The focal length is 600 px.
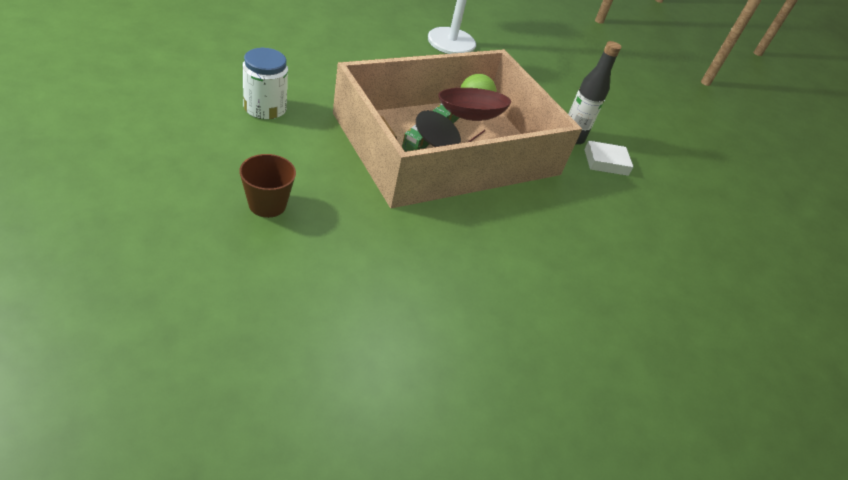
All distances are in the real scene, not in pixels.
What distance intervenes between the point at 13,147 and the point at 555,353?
971 millimetres

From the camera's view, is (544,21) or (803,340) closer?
(803,340)

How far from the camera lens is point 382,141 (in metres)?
1.079

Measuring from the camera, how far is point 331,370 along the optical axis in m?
0.853

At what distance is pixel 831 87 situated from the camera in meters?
1.869

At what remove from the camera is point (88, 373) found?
782 millimetres

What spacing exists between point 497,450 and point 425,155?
1.632 ft

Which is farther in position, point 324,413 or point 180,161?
point 180,161

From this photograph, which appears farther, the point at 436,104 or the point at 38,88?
the point at 436,104

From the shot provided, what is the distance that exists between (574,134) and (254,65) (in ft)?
2.070

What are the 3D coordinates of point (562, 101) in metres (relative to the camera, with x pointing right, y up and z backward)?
(0.342, 0.342, -1.495)

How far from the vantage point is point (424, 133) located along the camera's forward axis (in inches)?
46.86

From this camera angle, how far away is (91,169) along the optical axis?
103.1 cm

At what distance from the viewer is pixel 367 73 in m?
1.228

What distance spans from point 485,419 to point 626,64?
1.237m

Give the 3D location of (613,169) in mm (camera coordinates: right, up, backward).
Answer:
(412, 153, -1314)

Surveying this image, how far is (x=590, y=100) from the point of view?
129.2 centimetres
